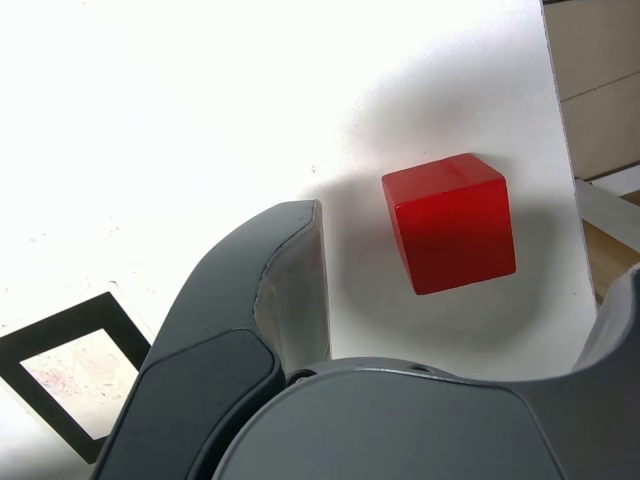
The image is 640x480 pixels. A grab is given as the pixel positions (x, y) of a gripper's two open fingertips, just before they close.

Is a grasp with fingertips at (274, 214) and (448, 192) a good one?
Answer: No

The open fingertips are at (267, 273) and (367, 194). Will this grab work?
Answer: No

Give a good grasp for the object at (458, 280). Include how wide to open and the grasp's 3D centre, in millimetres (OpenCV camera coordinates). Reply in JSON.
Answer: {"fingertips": [[348, 176], [523, 239]], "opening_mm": 84, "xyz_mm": [53, -14, 170]}

